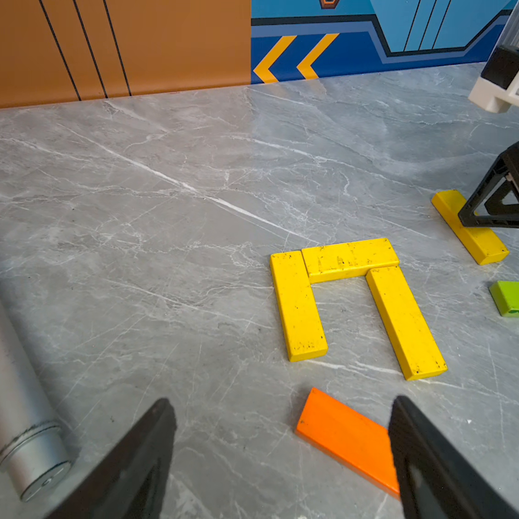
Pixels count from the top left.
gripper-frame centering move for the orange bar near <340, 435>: right 3.6 centimeters, down 11.1 centimeters
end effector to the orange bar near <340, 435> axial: 6.3 centimeters
